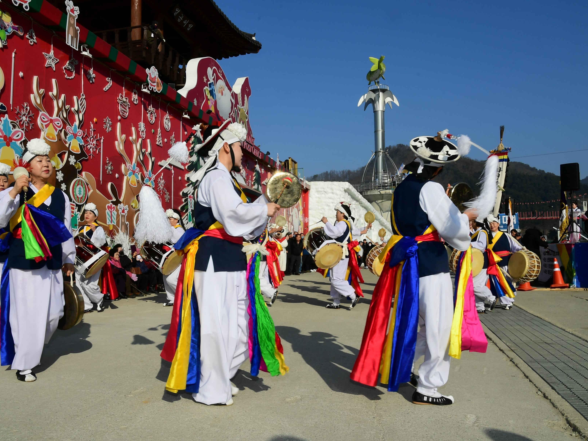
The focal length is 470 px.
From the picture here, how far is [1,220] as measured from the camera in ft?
11.8

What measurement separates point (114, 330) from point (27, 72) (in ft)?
14.0

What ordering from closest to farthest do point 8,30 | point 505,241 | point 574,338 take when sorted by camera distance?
point 574,338 < point 8,30 < point 505,241

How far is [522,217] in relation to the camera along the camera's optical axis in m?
42.5

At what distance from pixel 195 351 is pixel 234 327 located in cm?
32

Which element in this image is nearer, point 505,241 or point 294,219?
point 505,241

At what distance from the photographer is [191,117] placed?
12553 millimetres

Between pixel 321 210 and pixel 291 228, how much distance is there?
6.81 m

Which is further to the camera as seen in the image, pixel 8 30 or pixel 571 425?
pixel 8 30

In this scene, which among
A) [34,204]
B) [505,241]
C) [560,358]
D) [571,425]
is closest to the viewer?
[571,425]

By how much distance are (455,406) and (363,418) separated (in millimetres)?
724

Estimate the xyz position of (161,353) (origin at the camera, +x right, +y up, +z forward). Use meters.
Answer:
(-0.98, -0.98, 3.44)

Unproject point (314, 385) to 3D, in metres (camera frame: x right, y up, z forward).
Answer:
(0.16, -1.31, 3.70)

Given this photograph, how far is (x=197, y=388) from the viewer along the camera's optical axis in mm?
3219

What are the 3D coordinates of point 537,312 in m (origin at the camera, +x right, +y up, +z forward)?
(4.06, -1.54, 7.88)

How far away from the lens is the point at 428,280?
336 centimetres

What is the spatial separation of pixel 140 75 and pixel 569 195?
633 inches

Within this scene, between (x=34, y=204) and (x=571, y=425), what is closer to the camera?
(x=571, y=425)

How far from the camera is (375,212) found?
3038 cm

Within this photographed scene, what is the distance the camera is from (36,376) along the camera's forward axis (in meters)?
3.82

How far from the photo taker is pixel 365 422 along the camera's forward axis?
9.68 ft

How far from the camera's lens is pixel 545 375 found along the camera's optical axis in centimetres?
402

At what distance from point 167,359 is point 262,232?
116cm
